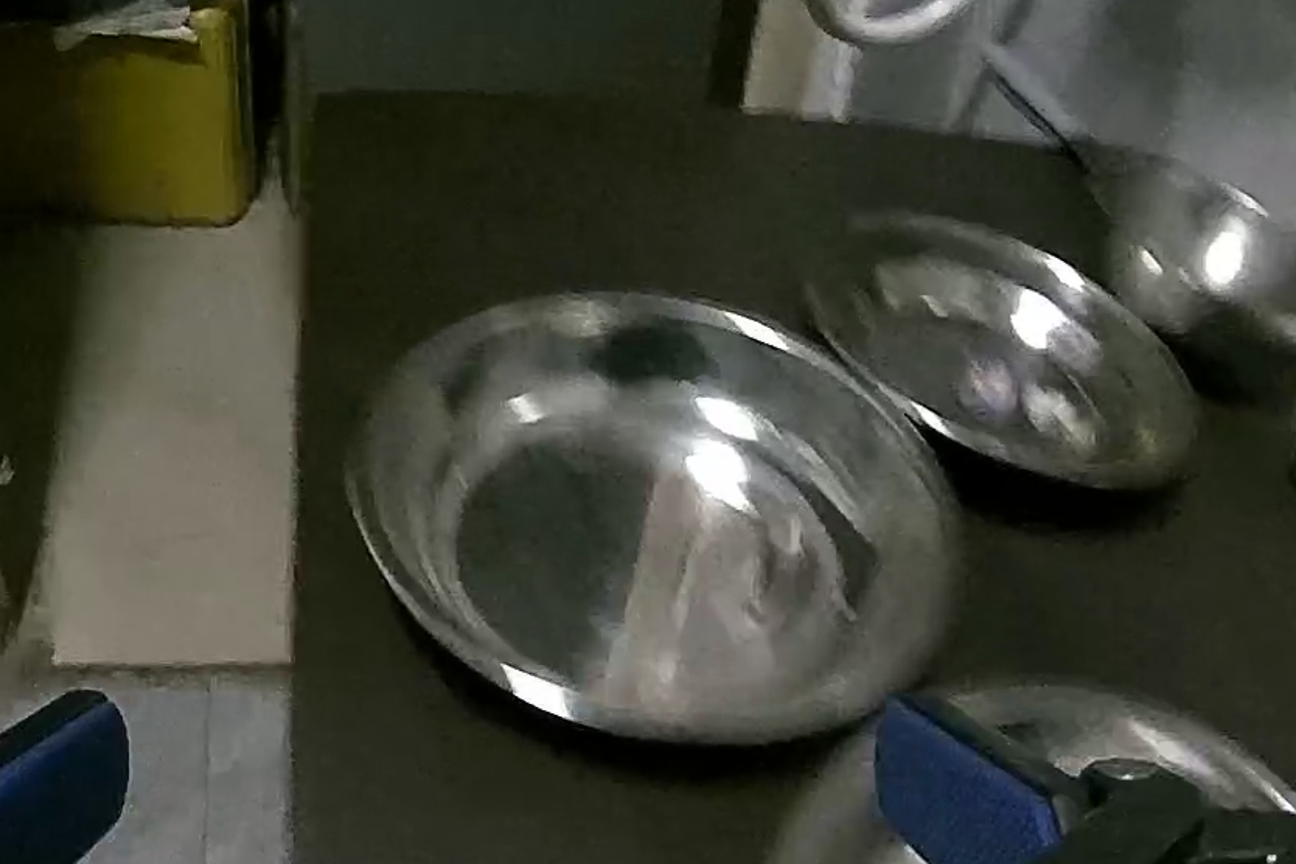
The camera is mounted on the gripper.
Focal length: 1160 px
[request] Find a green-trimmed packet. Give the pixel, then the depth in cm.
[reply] I can't tell, because I don't see any green-trimmed packet.
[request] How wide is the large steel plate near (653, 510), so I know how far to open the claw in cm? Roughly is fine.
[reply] 17 centimetres.
